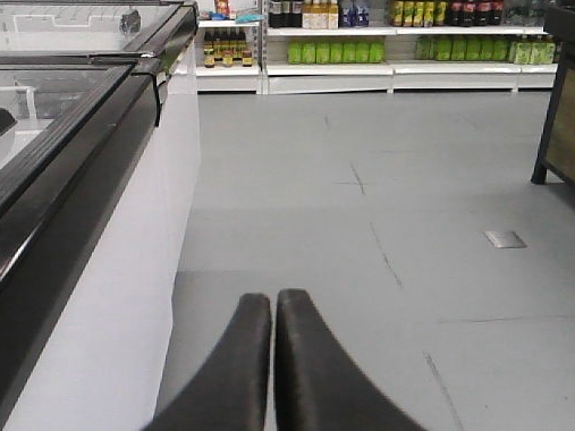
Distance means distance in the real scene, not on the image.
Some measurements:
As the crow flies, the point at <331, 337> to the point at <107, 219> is 0.5 meters.
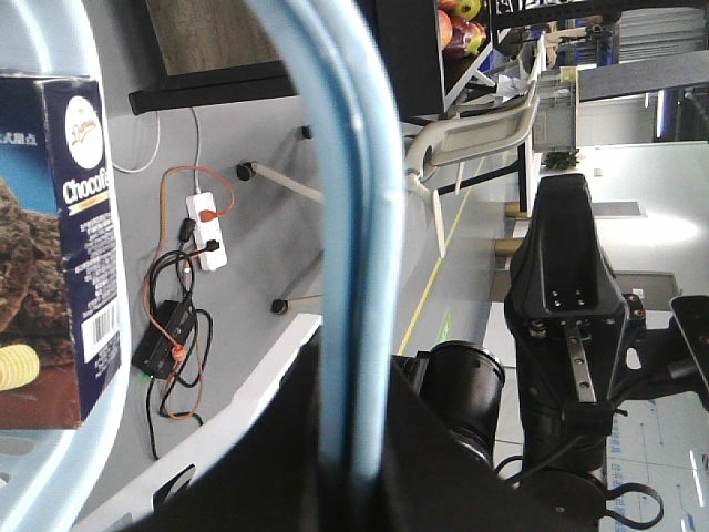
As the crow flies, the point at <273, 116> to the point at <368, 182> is 1.9 meters.
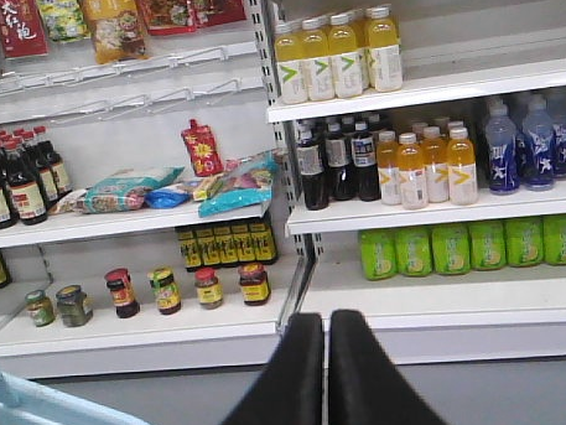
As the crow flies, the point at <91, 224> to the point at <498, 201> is 1.1 meters.
